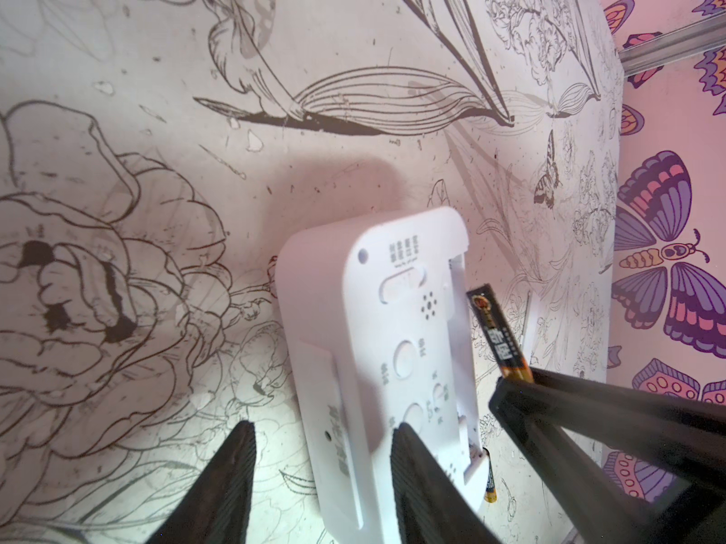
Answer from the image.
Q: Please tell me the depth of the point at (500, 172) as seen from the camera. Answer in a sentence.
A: The point at (500, 172) appears at a camera distance of 27.1 centimetres.
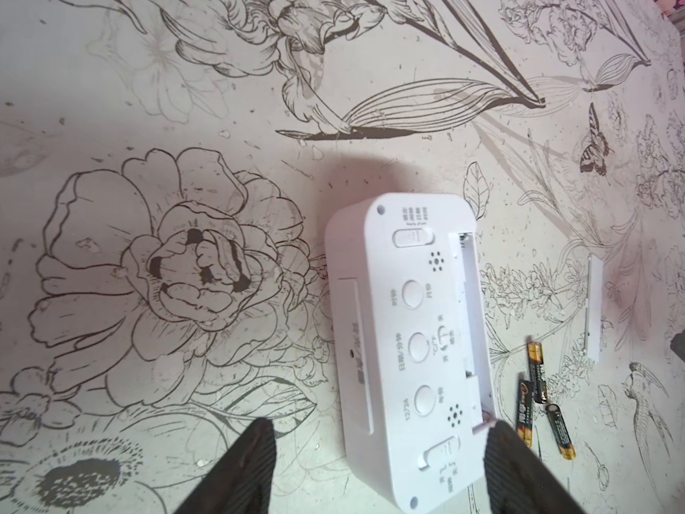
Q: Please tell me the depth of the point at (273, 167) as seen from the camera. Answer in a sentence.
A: The point at (273, 167) appears at a camera distance of 18.5 centimetres.
